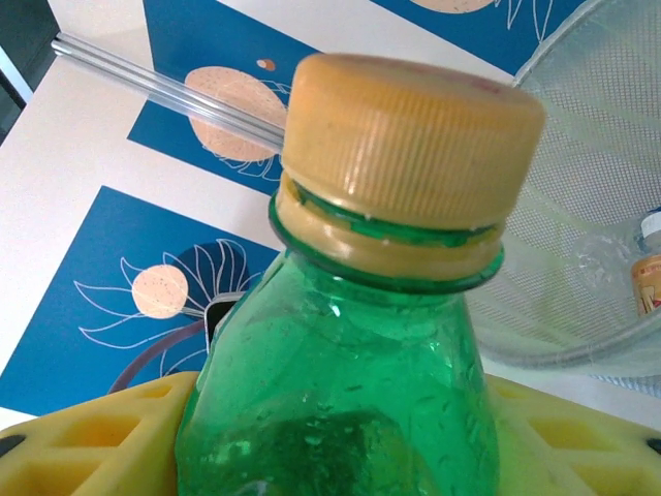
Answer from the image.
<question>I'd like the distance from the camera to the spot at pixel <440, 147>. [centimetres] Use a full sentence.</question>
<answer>Measured from the camera, the spot at pixel <440, 147> is 5.7 centimetres away.</answer>
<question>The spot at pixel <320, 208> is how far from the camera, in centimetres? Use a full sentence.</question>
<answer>The spot at pixel <320, 208> lies at roughly 6.8 centimetres from the camera.</answer>
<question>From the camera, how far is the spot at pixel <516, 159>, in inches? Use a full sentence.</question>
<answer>The z-distance from the camera to the spot at pixel <516, 159> is 2.4 inches.</answer>
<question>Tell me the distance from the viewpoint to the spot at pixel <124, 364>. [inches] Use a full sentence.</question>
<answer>From the viewpoint of this photo, the spot at pixel <124, 364> is 28.4 inches away.</answer>
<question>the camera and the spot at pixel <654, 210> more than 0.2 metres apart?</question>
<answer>yes</answer>
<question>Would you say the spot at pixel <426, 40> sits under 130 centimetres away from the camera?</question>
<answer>yes</answer>
